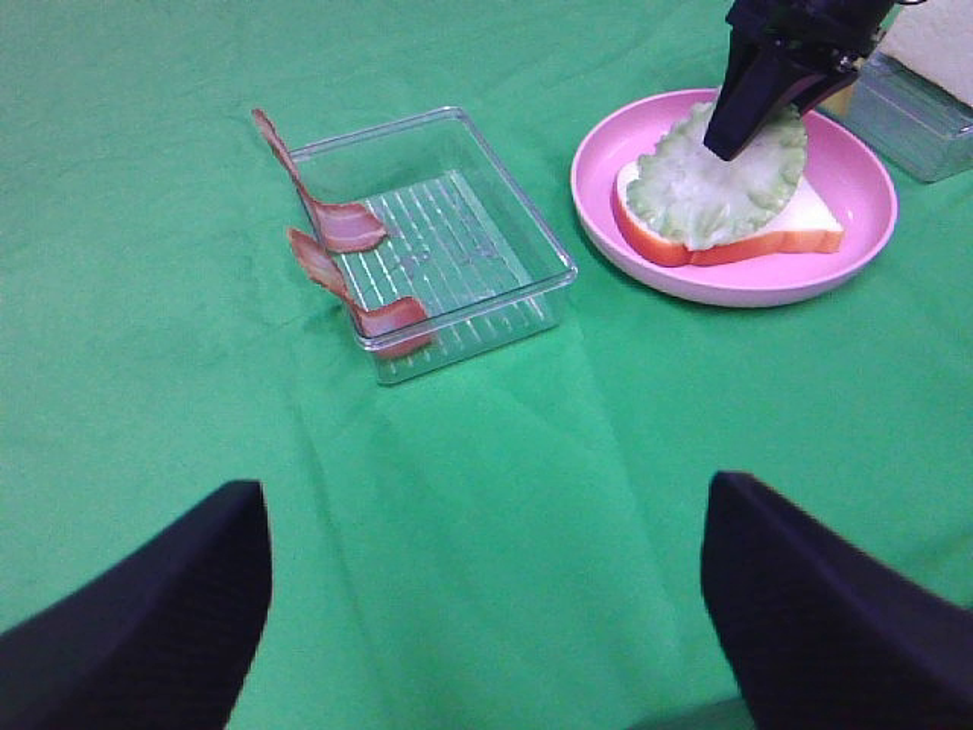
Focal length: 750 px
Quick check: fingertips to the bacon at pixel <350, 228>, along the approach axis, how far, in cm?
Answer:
about 42.0 cm
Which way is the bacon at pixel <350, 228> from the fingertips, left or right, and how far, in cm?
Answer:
8.8 cm to the left
